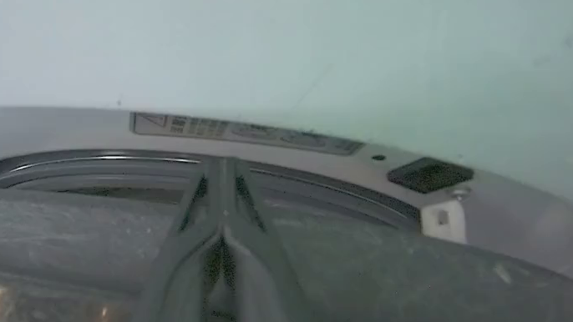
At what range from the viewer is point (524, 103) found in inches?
3.96

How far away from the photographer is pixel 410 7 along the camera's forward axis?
0.256 ft

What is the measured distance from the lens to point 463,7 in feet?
0.255

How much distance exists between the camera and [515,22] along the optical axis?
0.081m

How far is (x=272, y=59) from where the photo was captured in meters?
0.089

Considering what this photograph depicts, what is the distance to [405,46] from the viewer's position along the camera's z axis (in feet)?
0.282
